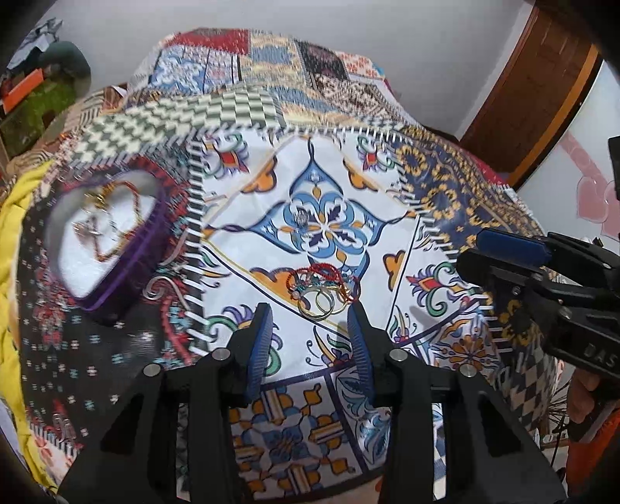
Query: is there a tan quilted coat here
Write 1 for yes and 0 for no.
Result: 0
